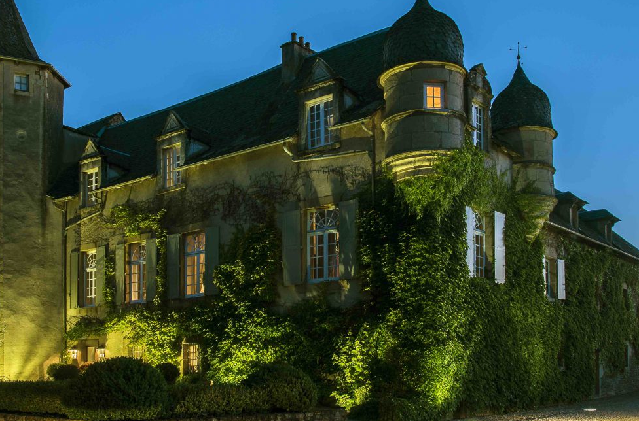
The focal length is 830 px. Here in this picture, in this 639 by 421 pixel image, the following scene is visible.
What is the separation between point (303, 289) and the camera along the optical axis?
833 inches

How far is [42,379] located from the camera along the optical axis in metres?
28.5

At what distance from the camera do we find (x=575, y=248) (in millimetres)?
27159

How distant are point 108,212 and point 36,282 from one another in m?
3.85

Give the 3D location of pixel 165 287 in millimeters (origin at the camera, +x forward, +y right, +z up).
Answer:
(25048, -4661, -2351)

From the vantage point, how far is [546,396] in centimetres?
2334

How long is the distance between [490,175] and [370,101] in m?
3.58

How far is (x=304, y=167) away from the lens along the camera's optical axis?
2176cm

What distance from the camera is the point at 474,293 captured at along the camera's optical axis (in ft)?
66.1

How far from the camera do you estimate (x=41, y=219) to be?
29336 millimetres

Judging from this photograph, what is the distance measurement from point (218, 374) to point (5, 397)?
8649mm

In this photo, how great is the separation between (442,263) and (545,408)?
6023 mm

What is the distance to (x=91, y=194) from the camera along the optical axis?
28.3 meters

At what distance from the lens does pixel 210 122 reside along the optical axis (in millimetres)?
27326

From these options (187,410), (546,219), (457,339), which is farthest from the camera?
(546,219)

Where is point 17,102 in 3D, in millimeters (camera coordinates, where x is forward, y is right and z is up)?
(28959, -10776, 3863)

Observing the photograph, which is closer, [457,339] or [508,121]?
[457,339]

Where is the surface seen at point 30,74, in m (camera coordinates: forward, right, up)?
(29.31, -10.44, 4.93)

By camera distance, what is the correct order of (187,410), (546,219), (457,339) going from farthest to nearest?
(546,219) > (457,339) > (187,410)

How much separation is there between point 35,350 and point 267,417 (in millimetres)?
17357

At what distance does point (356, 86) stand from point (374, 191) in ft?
12.2

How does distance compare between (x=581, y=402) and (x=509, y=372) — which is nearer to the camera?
(x=509, y=372)

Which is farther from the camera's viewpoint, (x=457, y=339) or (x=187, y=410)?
(x=457, y=339)
